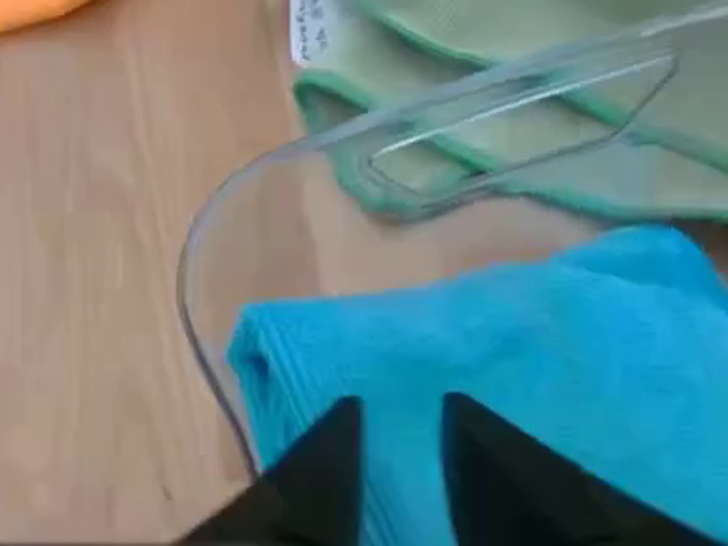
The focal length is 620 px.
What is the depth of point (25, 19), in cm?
30.2
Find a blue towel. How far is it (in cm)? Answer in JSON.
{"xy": [600, 340], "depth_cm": 17.5}
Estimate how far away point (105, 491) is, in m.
0.230
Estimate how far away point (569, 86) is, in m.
0.232
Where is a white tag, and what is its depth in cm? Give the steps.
Location: (319, 0)
Endpoints: (291, 18), (347, 18)
Size in pixels = 347 − 291 = 56 px
Real size ≈ 2.4 cm
Depth = focal length × real size / size in pixels = 620 × 2.4 / 56 = 26.6 cm
